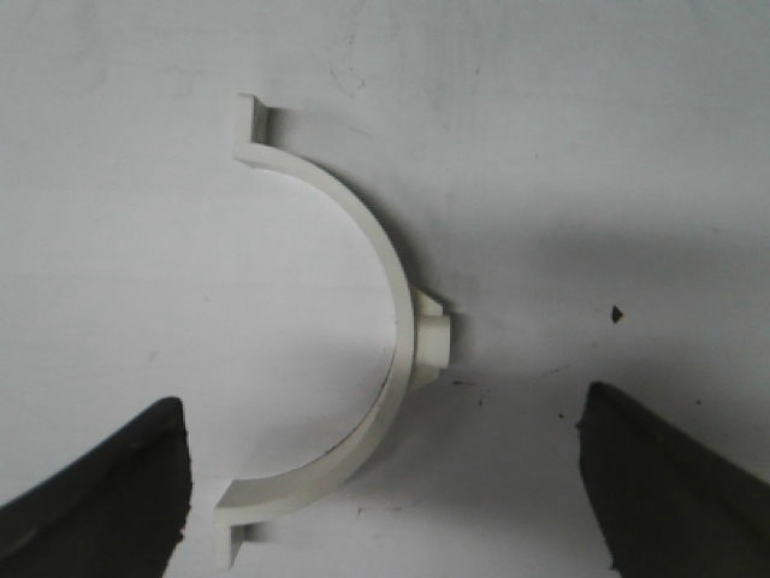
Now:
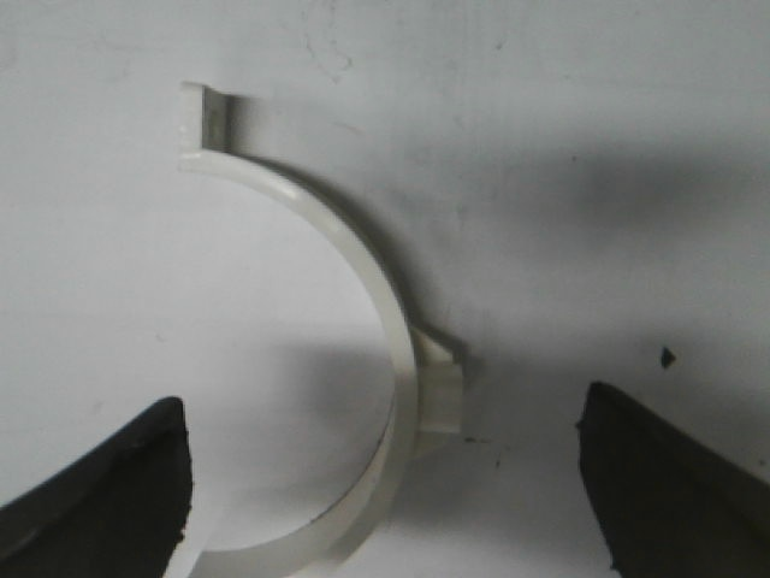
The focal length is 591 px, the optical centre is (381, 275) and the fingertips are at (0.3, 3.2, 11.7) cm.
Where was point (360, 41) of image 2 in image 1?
[371, 67]
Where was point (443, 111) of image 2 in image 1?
[434, 120]
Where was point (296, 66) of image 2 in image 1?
[322, 85]
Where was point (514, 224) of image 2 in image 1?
[491, 207]
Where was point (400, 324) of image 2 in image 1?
[401, 280]
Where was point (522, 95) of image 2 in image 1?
[496, 108]
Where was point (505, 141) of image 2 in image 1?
[483, 143]
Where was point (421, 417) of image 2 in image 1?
[416, 355]
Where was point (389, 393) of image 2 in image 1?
[392, 343]
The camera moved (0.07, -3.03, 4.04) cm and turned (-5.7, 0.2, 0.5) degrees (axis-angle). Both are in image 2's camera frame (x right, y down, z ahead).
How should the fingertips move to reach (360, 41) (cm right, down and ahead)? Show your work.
Same point in image 1: (371, 67)
Lens distortion: small
Without the rotation = (371, 67) rotated by (5.7, -0.2, -0.5) degrees = (366, -2)
Parallax in y = -2 − 41 = -43 px
Pixels from centre = -2 − 275 = -277 px
Depth = (focal length × move down − pixels from centre × move ahead) ÷ parallax = (591 × (-3.03) − (-277) × 4.04) ÷ (-43) = (-1790.73 − (-1119.08)) ÷ (-43) = -671.65 ÷ (-43) = 15.6 cm
Right of the camera = (x − centre x) × depth ÷ focal length = (360 − 381) × 15.6 ÷ 591 = -0.6 cm
Down from the camera = (y − centre y) × depth ÷ focal length = (41 − 275) × 15.6 ÷ 591 = -6.2 cm
From the fingertips = (right, down, depth) − fingertips = (-0.6, -6.2, 15.6) − (0.3, 3.2, 11.7) = (-0.9, -9.4, 3.9) cm
Would closing now pinch that exact spot? no
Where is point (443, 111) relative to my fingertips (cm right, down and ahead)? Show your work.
Same point in image 1: (434, 120)
Lens distortion: small
Without the rotation = (434, 120) rotated by (5.7, -0.2, -0.5) degrees = (432, 55)
Parallax in y = 55 − 111 = -56 px
Pixels from centre = 55 − 275 = -220 px
Depth = (focal length × move down − pixels from centre × move ahead) ÷ parallax = (591 × (-3.03) − (-220) × 4.04) ÷ (-56) = (-1790.73 − (-888.8)) ÷ (-56) = -901.93 ÷ (-56) = 16.1 cm
Right of the camera = (x − centre x) × depth ÷ focal length = (443 − 381) × 16.1 ÷ 591 = 1.7 cm
Down from the camera = (y − centre y) × depth ÷ focal length = (111 − 275) × 16.1 ÷ 591 = -4.5 cm
From the fingertips = (right, down, depth) − fingertips = (1.7, -4.5, 16.1) − (0.3, 3.2, 11.7) = (1.4, -7.7, 4.4) cm
Would closing now pinch that exact spot? no
